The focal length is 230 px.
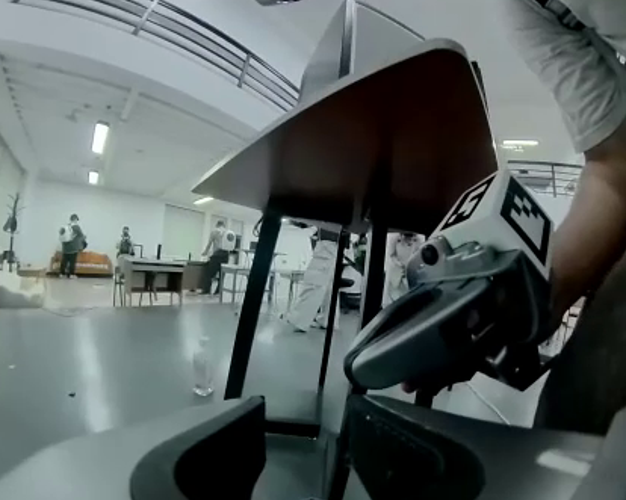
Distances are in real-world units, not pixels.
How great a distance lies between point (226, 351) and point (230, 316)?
3.172 ft

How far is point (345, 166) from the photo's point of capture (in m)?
0.393

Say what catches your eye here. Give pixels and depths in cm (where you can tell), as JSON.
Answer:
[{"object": "dark-topped table", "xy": [362, 130], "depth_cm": 28.9}, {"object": "small clear bottle", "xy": [203, 366]}]

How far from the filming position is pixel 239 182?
0.527 metres

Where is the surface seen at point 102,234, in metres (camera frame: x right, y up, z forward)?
(-5.708, 0.624, 4.940)

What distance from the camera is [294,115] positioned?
27.7 centimetres

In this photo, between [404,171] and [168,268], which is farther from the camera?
[168,268]

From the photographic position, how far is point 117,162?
3.987 meters

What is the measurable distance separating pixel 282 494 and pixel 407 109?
784 mm

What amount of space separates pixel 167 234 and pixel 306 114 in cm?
654.6

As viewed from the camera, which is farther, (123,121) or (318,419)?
(123,121)

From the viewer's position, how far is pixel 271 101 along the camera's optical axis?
3.434 meters

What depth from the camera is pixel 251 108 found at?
9.548 ft

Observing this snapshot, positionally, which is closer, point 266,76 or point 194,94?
point 194,94

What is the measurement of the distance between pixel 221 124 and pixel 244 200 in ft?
9.417

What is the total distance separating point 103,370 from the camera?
73.8 centimetres

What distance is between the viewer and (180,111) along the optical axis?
2.720 meters

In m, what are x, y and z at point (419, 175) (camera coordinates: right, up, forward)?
(0.181, 0.131, 0.371)
